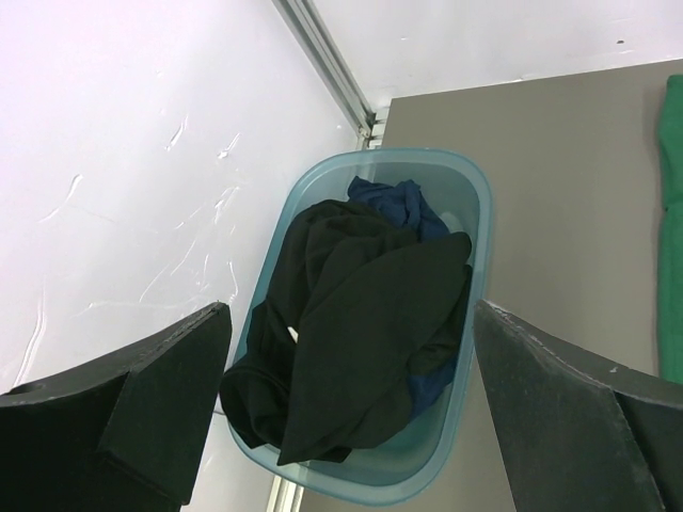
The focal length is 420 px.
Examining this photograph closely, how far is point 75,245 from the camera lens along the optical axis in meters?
0.308

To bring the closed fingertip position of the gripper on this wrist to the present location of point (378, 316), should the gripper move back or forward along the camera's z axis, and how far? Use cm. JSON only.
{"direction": "forward", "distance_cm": 23.5}

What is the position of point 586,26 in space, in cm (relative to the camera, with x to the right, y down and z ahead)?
(26.5, -25.5, 45.5)

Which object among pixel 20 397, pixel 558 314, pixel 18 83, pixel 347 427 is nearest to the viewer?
pixel 20 397

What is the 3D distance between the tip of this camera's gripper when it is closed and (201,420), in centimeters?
5.9

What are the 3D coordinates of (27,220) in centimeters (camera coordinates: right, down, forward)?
(-21.7, -2.5, 27.9)

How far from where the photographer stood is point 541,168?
484 millimetres

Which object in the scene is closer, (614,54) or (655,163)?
(655,163)

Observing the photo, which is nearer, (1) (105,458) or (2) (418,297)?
(1) (105,458)

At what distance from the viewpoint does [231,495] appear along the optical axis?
460 millimetres

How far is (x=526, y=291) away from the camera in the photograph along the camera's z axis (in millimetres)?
436

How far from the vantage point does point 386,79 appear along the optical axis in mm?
596

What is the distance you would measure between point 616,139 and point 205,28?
0.450 meters

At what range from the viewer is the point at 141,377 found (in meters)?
0.088

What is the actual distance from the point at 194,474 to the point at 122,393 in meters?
0.050

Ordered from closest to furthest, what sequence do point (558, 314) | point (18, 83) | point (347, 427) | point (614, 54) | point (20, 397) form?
point (20, 397), point (18, 83), point (347, 427), point (558, 314), point (614, 54)

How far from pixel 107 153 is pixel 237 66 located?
7.13 inches

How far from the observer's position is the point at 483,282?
395mm

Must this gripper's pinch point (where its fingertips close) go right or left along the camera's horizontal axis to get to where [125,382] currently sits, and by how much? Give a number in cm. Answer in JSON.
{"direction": "left", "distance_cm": 4.5}

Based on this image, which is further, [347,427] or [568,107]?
[568,107]

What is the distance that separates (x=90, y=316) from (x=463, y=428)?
35.1 centimetres

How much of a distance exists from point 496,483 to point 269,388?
231 mm

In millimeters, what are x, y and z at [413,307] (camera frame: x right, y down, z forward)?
(62, 48, 391)

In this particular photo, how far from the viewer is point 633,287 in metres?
0.395

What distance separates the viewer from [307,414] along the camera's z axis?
1.224ft

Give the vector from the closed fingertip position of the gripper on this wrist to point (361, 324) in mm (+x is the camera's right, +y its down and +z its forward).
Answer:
(12, 43, 234)

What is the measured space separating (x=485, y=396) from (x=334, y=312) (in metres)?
0.175
